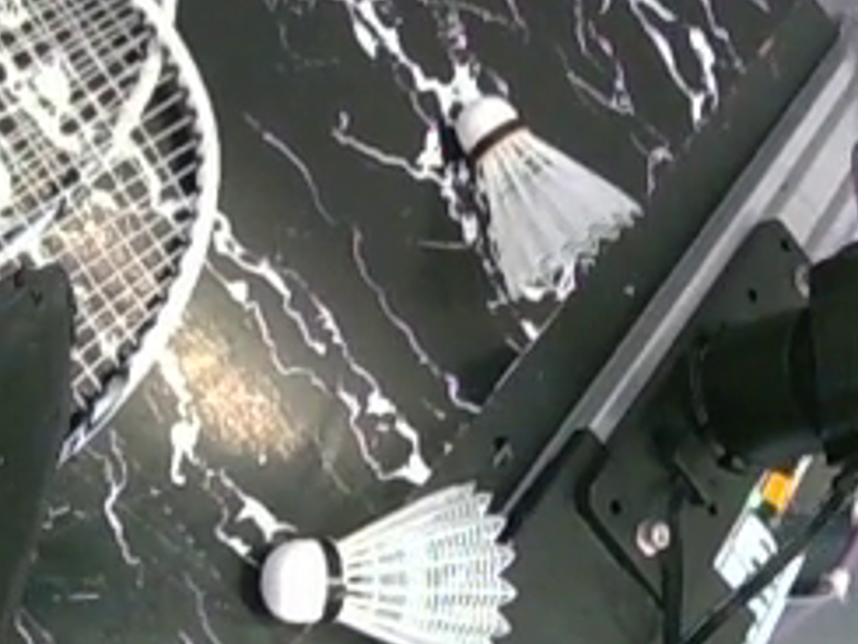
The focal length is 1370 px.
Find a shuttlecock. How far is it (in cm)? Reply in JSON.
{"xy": [418, 582], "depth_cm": 46.1}
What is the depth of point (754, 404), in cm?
57.8
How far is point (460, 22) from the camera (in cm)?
60.0
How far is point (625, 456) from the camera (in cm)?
57.3
